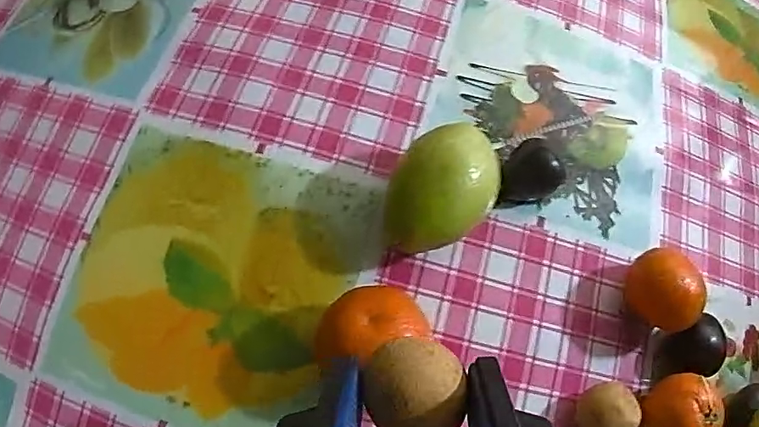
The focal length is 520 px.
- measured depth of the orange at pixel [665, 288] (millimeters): 188
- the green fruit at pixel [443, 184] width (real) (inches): 1.4
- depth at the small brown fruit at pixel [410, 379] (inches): 4.2
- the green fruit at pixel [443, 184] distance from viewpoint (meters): 0.183
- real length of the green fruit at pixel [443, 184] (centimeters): 5.3
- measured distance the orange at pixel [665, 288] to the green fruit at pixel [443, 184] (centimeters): 9.7
